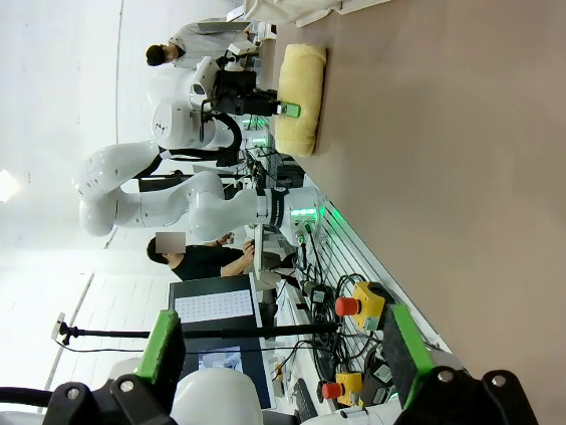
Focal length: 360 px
<question>hey which is further back, the spot at pixel (15, 263) or the yellow towel near (302, 96)</question>
<answer>The spot at pixel (15, 263)</answer>
<question>Is it the case that the spot at pixel (163, 293) is closer to the camera than the spot at pixel (171, 87)? (Y/N)</question>
<answer>N</answer>
<question>What's the range from the camera to the spot at pixel (21, 352)? Roughly is fine.</question>
<answer>10 ft</answer>
<question>Find the real distance, not the image one, between the spot at pixel (71, 399) and the yellow towel near (302, 96). Roughly is fine.</question>
<answer>2 ft</answer>
